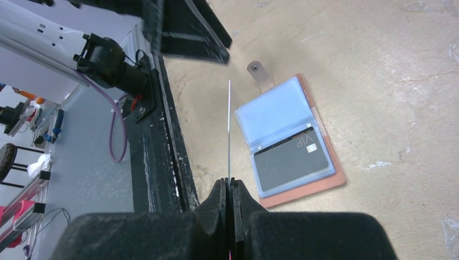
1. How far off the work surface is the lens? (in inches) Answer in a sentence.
It's 10.8 inches up.
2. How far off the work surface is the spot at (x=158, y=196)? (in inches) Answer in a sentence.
Its height is 0.0 inches.
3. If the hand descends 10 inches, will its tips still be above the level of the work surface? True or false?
false
